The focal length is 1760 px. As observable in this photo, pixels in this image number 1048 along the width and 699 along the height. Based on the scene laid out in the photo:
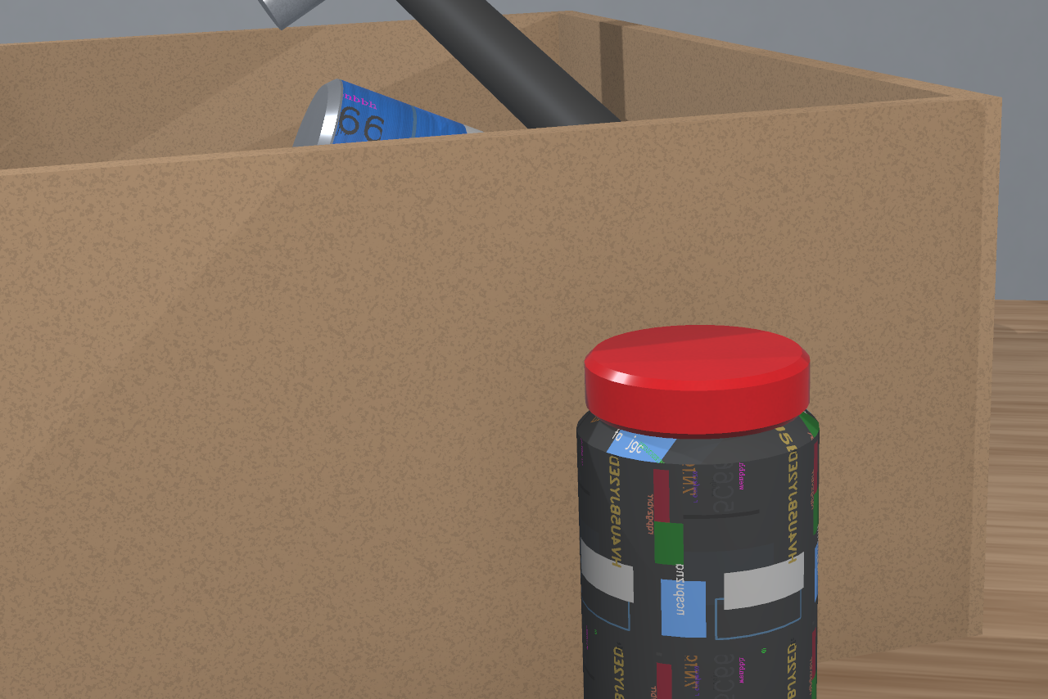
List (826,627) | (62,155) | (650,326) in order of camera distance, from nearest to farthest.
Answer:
(650,326) → (826,627) → (62,155)

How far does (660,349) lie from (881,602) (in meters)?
0.140

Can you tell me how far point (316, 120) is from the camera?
71.9 centimetres

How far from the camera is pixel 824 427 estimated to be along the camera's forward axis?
0.522 metres

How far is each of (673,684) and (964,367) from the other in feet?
0.496

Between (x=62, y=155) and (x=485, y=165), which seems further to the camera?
(x=62, y=155)

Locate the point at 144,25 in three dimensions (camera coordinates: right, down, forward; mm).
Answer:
(-636, -543, 2944)

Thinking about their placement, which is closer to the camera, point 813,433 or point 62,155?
point 813,433

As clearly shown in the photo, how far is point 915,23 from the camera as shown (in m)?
3.123

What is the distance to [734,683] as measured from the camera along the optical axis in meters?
0.443

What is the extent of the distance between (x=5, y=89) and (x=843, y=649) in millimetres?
475

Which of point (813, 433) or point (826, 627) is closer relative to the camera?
point (813, 433)

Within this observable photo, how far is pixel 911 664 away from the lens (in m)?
0.538

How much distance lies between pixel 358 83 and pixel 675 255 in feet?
1.280

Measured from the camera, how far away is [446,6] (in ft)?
2.244

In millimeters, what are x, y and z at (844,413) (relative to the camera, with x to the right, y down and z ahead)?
(95, 19, 522)

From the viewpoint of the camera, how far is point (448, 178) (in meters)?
0.469

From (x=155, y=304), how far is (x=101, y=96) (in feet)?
1.280

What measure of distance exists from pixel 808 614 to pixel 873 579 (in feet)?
0.304

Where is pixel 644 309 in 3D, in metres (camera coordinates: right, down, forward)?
(0.034, -0.011, 0.495)

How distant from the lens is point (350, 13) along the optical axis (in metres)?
2.985

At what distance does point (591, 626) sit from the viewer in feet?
1.508

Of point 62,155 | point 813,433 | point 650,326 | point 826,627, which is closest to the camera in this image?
point 813,433
